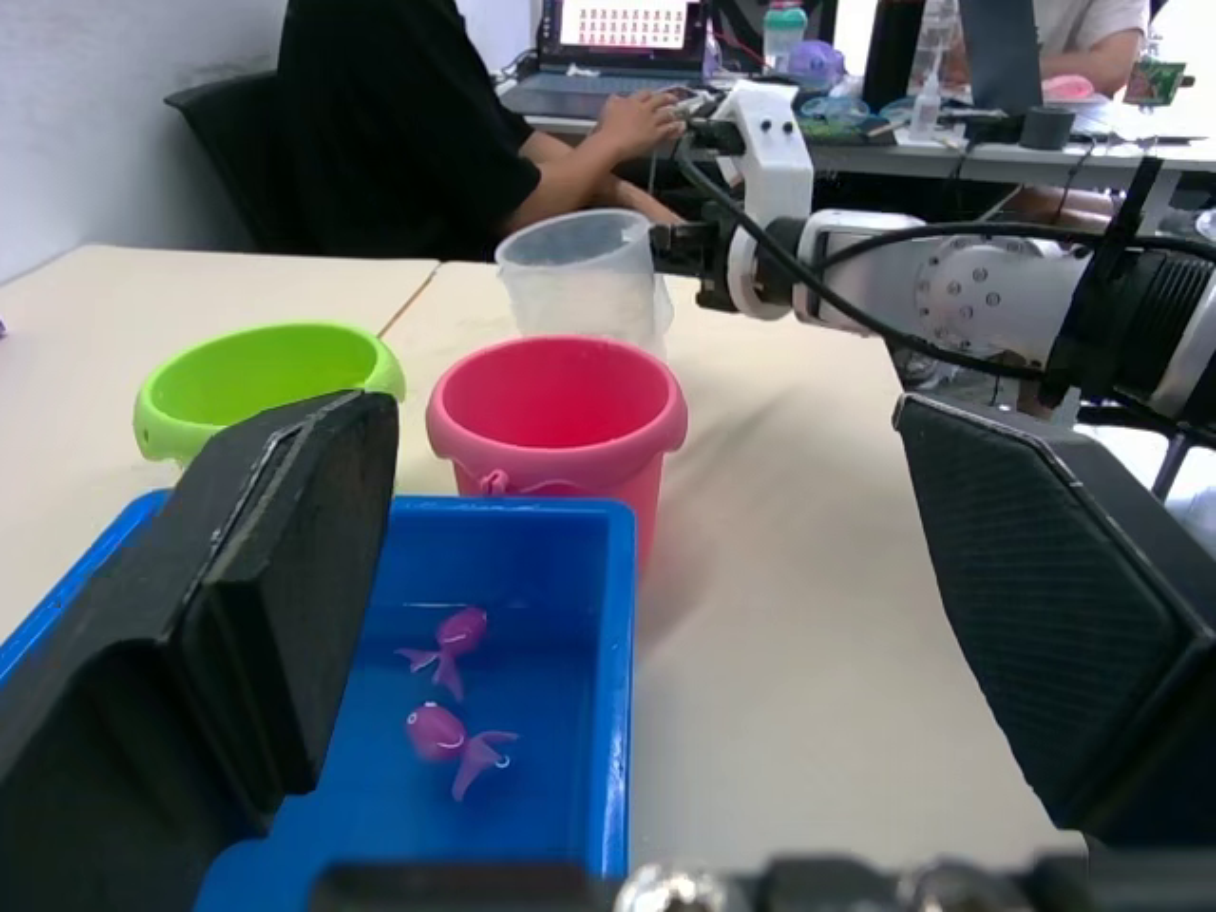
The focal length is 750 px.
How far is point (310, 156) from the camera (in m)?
0.925
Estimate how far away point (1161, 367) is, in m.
0.287
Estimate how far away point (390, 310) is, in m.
0.638
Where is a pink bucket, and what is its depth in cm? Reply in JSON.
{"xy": [542, 417], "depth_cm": 39.0}
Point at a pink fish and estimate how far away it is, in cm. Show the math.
Position in the image: (437, 732)
Endpoints: (432, 701), (487, 769)
Size in the image = √((487 − 432)² + (769 − 701)²) = 87 px
True size ≈ 3.2 cm
Depth = focal length × true size ÷ size in the image = 750 × 3.2 ÷ 87 = 27.6 cm
